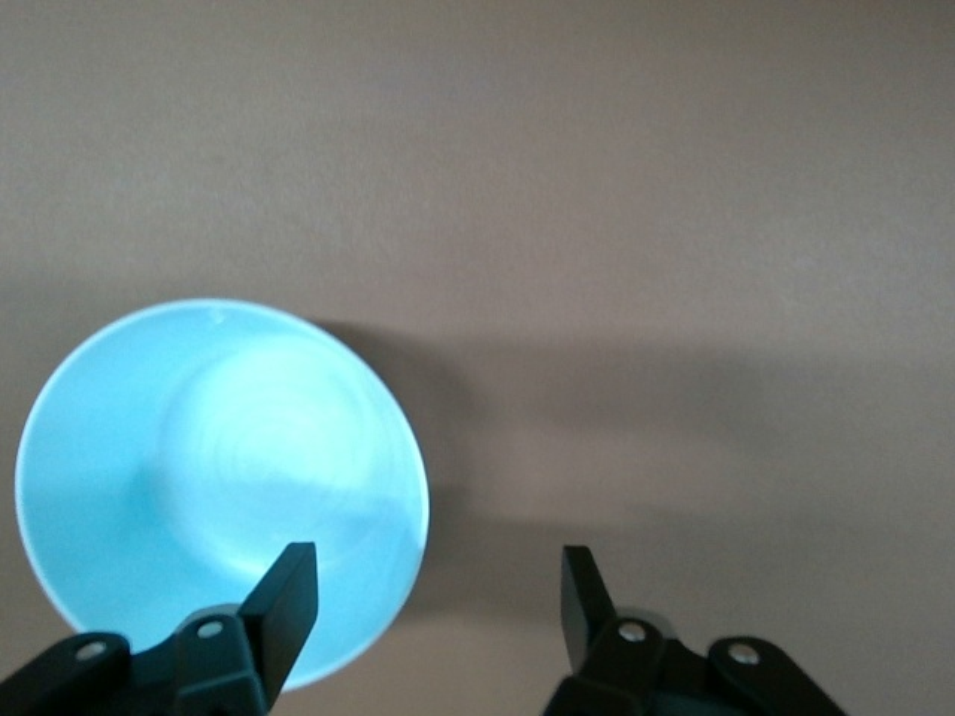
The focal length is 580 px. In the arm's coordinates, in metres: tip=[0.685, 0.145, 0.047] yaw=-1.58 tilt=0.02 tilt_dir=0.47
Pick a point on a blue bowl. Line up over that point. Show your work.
Blue bowl: pixel (211, 478)
Spot straight below the gripper: (451, 510)
Gap right in the image ≈ -0.084 m
Gap up in the image ≈ 0.016 m
Image right, in the arm's axes = (cos(yaw), sin(yaw)) = (cos(-1.58), sin(-1.58)) = (-0.009, -1.000)
Image up, in the arm's axes = (-sin(yaw), cos(yaw)) = (1.000, -0.009)
Move = gap right × image right + gap up × image up = -0.084 × (-0.009, -1.000) + 0.016 × (1.000, -0.009) = (0.017, 0.084) m
New position = tip + move = (0.685, 0.145) + (0.017, 0.084) = (0.702, 0.229) m
Length of the move = √(0.017² + 0.084²) = 0.086 m
Lined up to begin with (within 0.02 m)? 0.086 ≥ 0.02, so no
